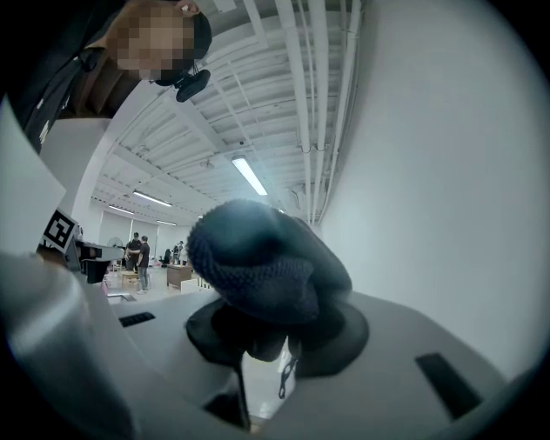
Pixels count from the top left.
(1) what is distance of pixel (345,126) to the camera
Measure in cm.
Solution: 106.5
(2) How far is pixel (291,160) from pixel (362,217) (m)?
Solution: 1.457
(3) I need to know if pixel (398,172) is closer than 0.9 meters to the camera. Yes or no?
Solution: yes
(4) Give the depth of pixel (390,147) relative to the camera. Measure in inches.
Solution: 21.5
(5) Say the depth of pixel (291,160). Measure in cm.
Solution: 204.0
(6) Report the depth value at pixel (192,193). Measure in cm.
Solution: 303.8
